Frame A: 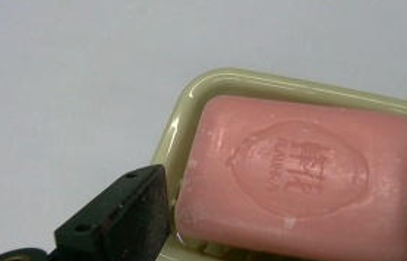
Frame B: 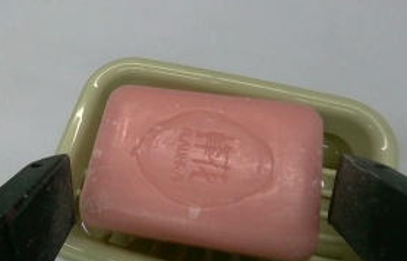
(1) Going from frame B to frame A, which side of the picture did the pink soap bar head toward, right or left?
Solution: right
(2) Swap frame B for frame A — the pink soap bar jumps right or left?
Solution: right
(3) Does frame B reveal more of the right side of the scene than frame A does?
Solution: yes
